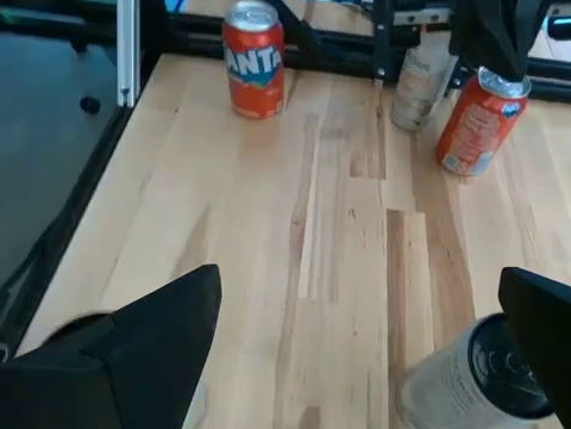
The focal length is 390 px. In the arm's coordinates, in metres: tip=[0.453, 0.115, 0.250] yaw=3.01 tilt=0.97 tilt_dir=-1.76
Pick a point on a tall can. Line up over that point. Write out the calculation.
Tall can: at (470, 389)
Spot straight below the gripper: (322, 413)
Offset right in the image ≈ 0.071 m
Offset up in the image ≈ -0.007 m, after correcting for the viewing angle (in raw pixels, the point is above the landing spot)
Image right, in the arm's axes = (cos(yaw), sin(yaw)) = (cos(3.01), sin(3.01)) = (-0.991, 0.131)
Image up, in the arm's axes = (-sin(yaw), cos(yaw)) = (-0.131, -0.991)
Move = offset right · image right + offset up · image up = 0.071 · (-0.991, 0.131) + (-0.007) · (-0.131, -0.991) = (-0.069, 0.016) m
New position = tip + move = (0.453, 0.115) + (-0.069, 0.016) = (0.384, 0.131) m
Length of the move = √((-0.069)² + 0.016²) = 0.071 m
Lined up already (within 0.02 m)? 0.071 ≥ 0.02, so no
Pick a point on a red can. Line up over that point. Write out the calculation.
Red can: at (252, 31)
Spot straight below the gripper: (322, 413)
Offset right in the image ≈ -0.084 m
Offset up in the image ≈ 0.329 m
Image right, in the arm's axes = (cos(yaw), sin(yaw)) = (cos(3.01), sin(3.01)) = (-0.991, 0.131)
Image up, in the arm's axes = (-sin(yaw), cos(yaw)) = (-0.131, -0.991)
Move = offset right · image right + offset up · image up = -0.084 · (-0.991, 0.131) + 0.329 · (-0.131, -0.991) = (0.040, -0.337) m
New position = tip + move = (0.453, 0.115) + (0.040, -0.337) = (0.493, -0.222) m
Length of the move = √(0.040² + (-0.337)²) = 0.339 m
Lined up already (within 0.02 m)? 0.339 ≥ 0.02, so no
